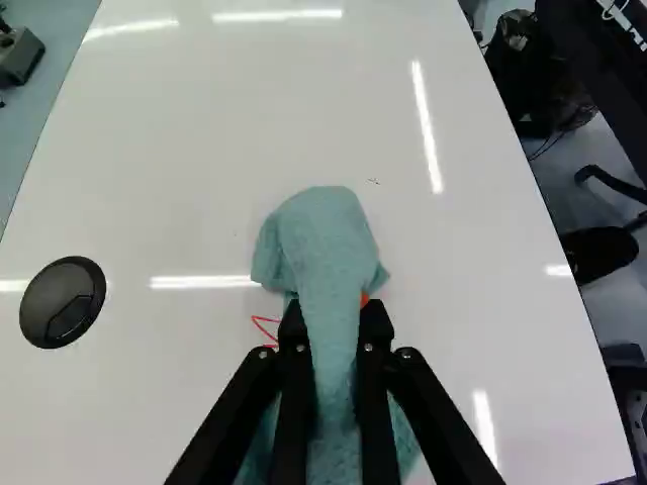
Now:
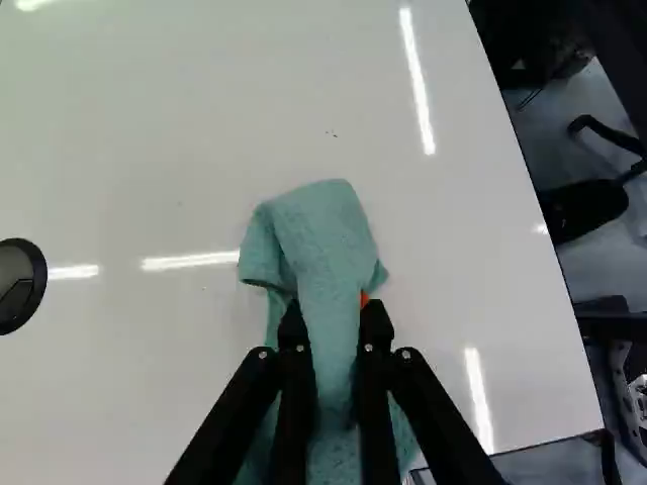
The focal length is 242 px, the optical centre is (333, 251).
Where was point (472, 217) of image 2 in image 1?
[502, 260]
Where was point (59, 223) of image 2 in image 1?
[121, 242]
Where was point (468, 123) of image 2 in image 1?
[495, 175]
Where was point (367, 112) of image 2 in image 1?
[404, 161]
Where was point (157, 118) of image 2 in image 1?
[219, 155]
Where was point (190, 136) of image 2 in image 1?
[248, 173]
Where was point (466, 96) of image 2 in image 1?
[492, 151]
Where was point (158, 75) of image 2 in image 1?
[222, 119]
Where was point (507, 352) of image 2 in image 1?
[541, 394]
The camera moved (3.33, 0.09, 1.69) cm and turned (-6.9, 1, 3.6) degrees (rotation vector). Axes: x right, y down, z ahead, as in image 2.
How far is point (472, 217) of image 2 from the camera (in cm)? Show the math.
Match in image 1: (502, 260)
Lens distortion: small
With the camera's turn undone = (502, 260) rotated by (6.9, -1, -3.6) degrees = (496, 220)
Parallax in x = 496 - 472 = 24 px
Pixels from centre = 496 - 333 = 163 px
Depth = (focal length * move right - pixels from centre * move ahead) / parallax = (242 * 3.33 - 163 * 1.69) / 24 = (805.86 - 275.47) / 24 = 530.39 / 24 = 22.1 cm
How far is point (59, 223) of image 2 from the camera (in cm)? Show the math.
Match in image 1: (121, 242)
Lens distortion: too large to triangulate
Estimated depth ~ 20.3 cm
